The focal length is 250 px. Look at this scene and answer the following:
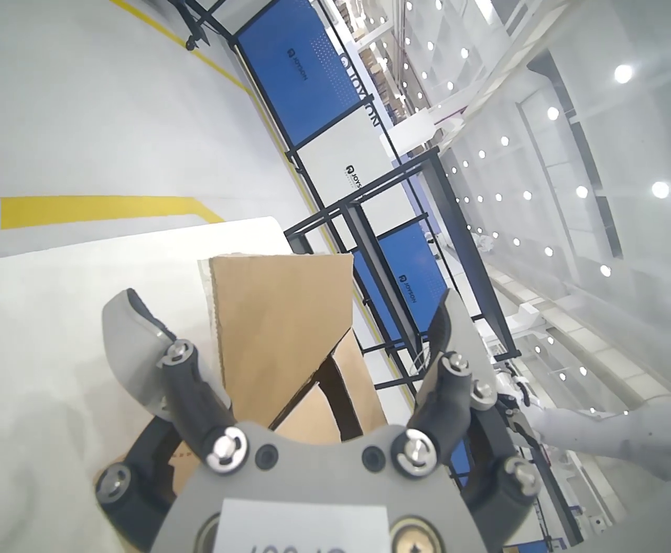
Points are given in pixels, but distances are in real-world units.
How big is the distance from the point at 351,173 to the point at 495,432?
3124 mm

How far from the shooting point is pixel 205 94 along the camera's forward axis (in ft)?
6.232

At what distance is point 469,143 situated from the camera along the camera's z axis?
5.623 metres

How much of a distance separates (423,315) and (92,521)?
3.291 metres

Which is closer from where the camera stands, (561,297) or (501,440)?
(501,440)

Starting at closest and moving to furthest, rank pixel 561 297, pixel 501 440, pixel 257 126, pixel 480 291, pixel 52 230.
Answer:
pixel 501 440 → pixel 52 230 → pixel 480 291 → pixel 257 126 → pixel 561 297

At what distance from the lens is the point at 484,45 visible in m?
3.607

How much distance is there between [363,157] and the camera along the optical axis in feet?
9.252

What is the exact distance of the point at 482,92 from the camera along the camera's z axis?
404.2 centimetres

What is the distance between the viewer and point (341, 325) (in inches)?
12.42

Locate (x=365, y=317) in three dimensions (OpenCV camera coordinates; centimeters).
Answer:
(58.7, 47.9, 328.8)

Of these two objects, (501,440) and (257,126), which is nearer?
(501,440)

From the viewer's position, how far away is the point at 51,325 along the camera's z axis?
205mm

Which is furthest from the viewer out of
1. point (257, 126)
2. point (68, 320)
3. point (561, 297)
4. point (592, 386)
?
point (561, 297)

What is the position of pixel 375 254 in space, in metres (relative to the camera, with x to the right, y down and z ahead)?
(0.237, -0.117, 1.099)

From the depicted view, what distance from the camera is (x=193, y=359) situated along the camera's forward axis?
7.7cm

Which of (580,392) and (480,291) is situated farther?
(580,392)

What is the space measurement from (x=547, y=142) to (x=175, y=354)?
20.079 feet

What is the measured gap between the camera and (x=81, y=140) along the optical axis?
0.938m

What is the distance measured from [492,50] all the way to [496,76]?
0.378m

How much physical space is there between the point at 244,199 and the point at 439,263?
2337mm

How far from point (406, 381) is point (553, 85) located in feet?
17.773

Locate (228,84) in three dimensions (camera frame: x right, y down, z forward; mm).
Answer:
(-891, -1896, 2331)
